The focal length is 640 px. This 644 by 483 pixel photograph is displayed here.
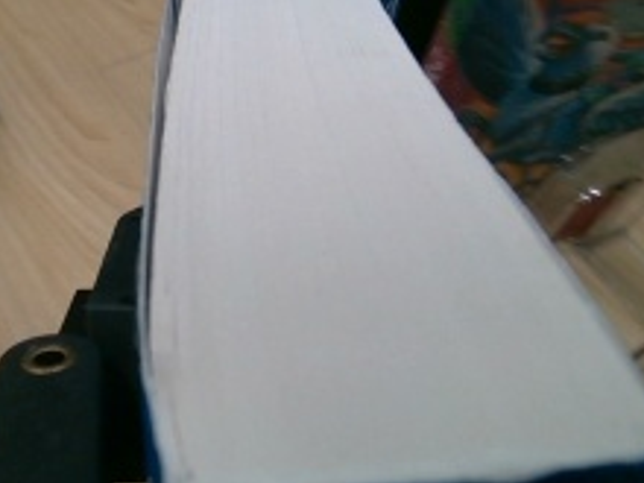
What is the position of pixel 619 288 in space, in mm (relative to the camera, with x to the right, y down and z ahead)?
(178, 28, 425)

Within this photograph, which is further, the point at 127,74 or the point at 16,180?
the point at 127,74

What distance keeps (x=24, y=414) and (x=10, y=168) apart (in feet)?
1.189

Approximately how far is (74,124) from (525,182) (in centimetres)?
28.4

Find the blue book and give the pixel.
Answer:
(358, 250)

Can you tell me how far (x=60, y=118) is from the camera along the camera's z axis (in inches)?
16.12

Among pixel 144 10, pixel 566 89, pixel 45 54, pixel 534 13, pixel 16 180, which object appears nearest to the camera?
pixel 534 13

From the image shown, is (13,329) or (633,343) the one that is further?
(633,343)

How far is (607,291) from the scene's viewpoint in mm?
421

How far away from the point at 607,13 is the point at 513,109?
5.5 cm

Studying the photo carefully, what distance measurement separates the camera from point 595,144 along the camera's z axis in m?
0.358

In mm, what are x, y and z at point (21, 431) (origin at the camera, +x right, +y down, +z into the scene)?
(-29, 19, 59)

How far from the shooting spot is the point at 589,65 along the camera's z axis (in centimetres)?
30.2

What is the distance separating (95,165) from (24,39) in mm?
144

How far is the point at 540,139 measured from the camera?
33.9cm

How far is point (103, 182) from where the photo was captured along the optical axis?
0.386 metres

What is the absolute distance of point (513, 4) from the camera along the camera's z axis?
0.255 metres

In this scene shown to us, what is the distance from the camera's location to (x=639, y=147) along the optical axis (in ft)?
1.226
